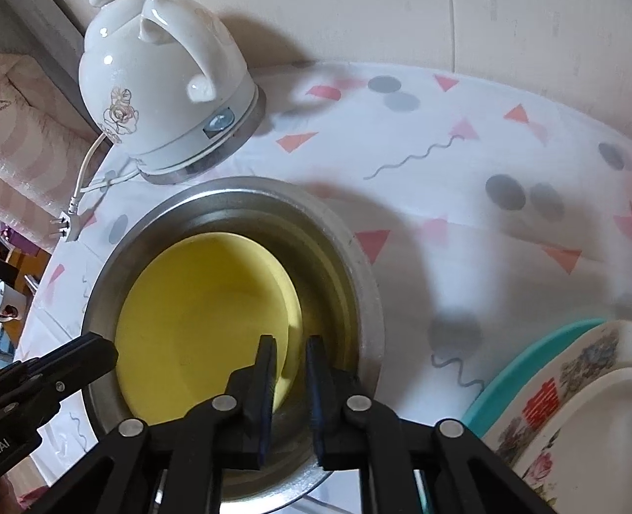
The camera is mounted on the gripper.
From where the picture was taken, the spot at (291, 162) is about 0.22 meters away.
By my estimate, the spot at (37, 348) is 0.22 meters from the camera.
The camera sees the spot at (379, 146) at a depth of 0.21 meters.
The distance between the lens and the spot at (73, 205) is 0.25 meters.
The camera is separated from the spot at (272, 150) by 0.23 meters.
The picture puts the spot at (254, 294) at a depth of 0.17 meters.
